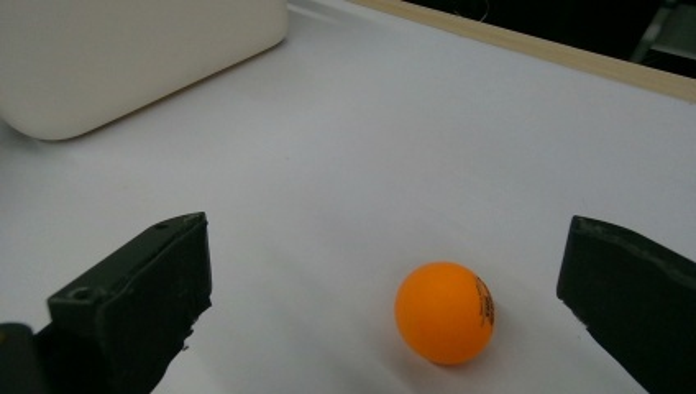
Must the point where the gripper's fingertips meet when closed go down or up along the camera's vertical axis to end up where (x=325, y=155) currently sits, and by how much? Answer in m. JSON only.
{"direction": "up", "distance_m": 0.035}

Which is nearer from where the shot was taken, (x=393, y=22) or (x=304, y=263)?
(x=304, y=263)

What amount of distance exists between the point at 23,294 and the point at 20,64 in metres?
0.14

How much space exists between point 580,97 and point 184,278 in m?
0.31

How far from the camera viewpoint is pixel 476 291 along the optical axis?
13.6 centimetres

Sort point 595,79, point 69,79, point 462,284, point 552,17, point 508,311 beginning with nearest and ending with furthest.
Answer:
point 462,284 → point 508,311 → point 69,79 → point 595,79 → point 552,17

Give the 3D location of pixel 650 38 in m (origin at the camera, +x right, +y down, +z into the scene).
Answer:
(0.951, -0.496, 1.112)

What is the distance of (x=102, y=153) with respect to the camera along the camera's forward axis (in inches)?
9.98

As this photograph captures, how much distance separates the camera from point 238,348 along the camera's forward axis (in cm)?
15.9

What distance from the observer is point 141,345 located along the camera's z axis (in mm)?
64

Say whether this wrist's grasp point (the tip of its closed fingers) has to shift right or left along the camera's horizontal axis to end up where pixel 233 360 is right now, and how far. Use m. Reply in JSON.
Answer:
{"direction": "left", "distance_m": 0.059}

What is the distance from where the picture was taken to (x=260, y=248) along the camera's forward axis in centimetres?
19.5

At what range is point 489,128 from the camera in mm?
259

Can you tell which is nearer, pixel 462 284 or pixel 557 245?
pixel 462 284

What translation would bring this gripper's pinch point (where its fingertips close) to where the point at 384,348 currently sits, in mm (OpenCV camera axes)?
(8, 60, 44)

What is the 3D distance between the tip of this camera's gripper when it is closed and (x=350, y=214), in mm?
97

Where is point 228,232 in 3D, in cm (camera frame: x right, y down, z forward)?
(-6.7, 2.0, 20.3)

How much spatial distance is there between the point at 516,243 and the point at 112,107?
290 millimetres

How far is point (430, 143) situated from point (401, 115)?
0.04 m

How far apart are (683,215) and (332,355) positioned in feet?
0.68

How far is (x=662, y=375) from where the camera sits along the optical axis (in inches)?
2.61

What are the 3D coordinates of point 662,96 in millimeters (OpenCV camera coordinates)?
(249, -80, 280)

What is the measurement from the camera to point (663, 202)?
0.673 feet

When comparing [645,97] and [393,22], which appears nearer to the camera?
[645,97]

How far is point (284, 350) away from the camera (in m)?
0.16

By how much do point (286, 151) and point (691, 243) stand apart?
23.8 cm

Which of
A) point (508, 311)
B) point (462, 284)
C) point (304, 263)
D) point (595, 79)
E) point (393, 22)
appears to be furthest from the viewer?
point (393, 22)
